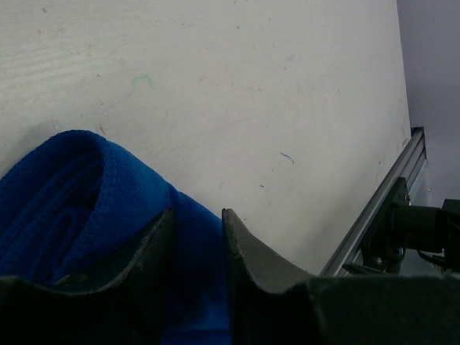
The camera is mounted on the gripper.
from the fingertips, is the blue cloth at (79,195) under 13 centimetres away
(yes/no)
yes
